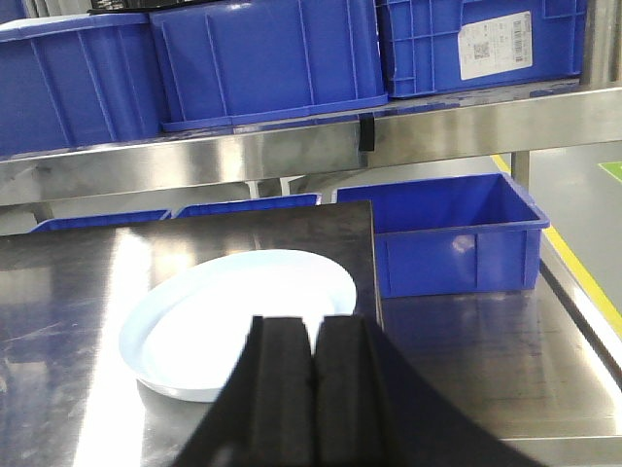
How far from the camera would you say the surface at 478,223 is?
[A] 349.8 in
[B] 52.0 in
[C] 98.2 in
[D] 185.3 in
[B] 52.0 in
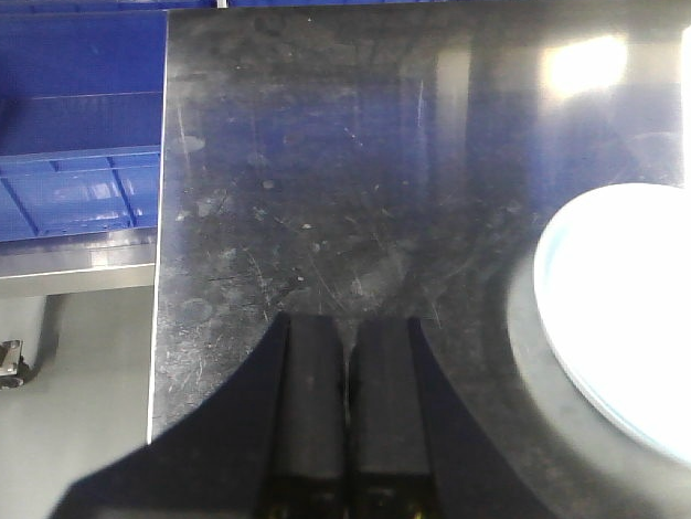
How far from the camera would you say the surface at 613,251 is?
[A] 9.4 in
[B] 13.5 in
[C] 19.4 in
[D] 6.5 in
[B] 13.5 in
